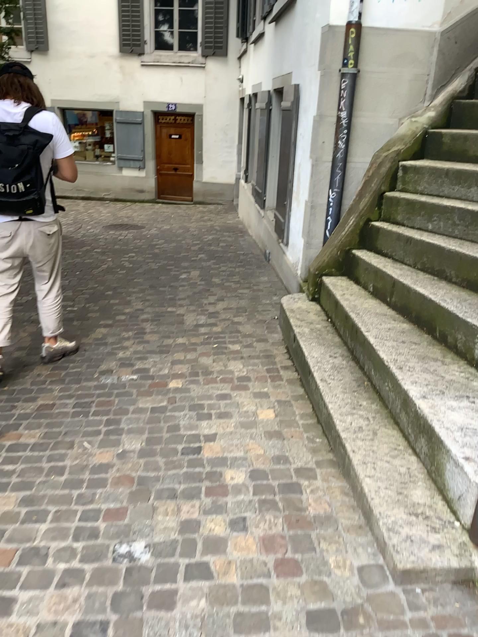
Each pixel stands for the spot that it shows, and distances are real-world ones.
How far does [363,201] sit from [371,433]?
202cm

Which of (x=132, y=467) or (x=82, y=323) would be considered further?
(x=82, y=323)

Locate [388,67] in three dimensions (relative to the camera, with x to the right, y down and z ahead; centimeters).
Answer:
(111, -181, 392)

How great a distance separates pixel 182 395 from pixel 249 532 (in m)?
1.17

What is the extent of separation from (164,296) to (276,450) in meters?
2.71

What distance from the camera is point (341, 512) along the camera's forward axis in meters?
2.00

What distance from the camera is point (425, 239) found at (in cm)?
329

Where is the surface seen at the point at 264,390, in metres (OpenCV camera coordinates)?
(0.15, 0.45, 2.99)

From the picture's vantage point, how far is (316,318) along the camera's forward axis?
3.63m

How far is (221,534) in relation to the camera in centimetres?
189

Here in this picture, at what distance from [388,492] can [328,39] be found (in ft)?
10.7

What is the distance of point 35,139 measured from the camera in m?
2.76

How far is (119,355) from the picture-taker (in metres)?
3.55

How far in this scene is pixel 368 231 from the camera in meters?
3.91

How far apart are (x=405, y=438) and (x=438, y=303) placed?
2.64ft

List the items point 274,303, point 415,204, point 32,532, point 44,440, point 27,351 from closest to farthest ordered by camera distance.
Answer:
point 32,532
point 44,440
point 27,351
point 415,204
point 274,303

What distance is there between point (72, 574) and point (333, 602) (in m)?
0.84

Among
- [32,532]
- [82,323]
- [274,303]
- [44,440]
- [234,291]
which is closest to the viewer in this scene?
[32,532]

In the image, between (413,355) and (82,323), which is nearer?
(413,355)

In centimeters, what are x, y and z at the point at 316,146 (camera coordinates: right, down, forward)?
(61, -129, 413)

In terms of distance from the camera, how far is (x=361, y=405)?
2.55 meters

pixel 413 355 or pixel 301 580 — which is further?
pixel 413 355

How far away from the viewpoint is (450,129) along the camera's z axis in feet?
12.6
